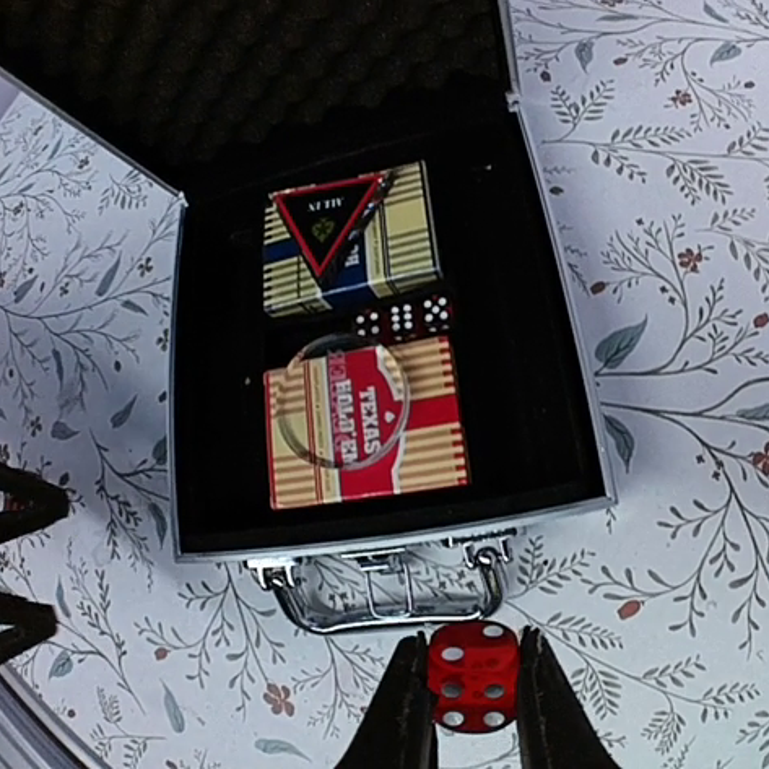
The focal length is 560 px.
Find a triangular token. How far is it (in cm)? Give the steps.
Position in the image: (322, 215)
Opposite edges: (295, 238), (375, 194)
Apparent size = √((375 - 295)² + (238 - 194)²) = 91 px
True size ≈ 4.5 cm
Distance from the camera = focal length × true size / apparent size = 560 × 4.5 / 91 = 27.7 cm
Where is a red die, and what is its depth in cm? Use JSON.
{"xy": [473, 656], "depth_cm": 7.9}
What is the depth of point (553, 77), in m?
0.308
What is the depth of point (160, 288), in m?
0.314
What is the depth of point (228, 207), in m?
0.285
